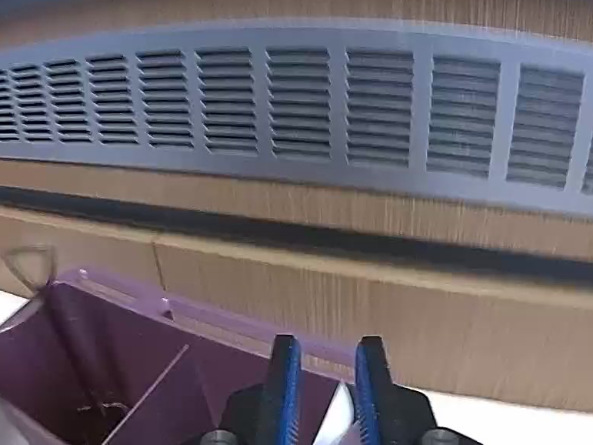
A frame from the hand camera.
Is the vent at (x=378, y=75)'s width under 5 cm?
yep

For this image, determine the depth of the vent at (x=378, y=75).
19.9 cm

